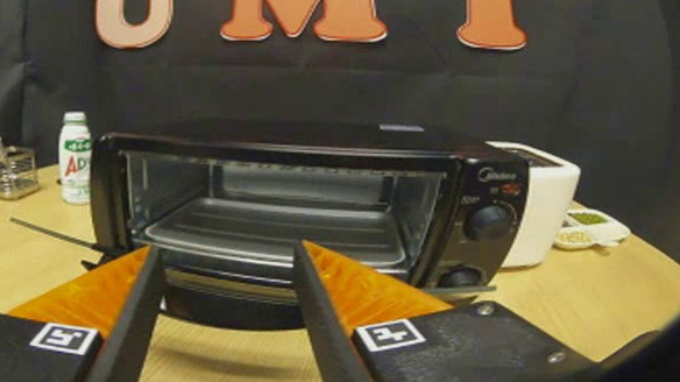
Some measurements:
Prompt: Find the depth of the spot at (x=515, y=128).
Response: 76.9 cm

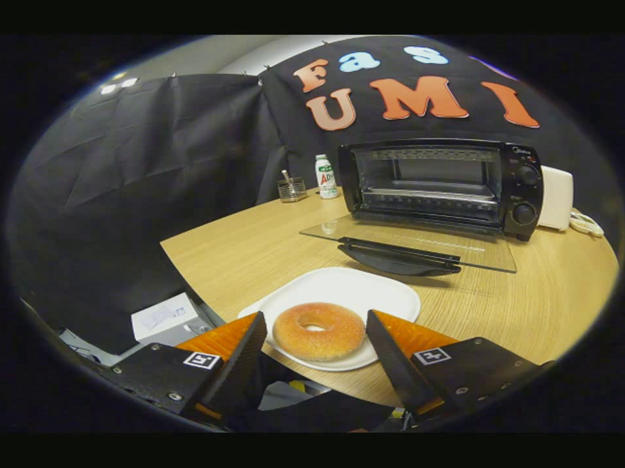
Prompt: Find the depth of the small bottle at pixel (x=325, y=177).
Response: 73.0 cm

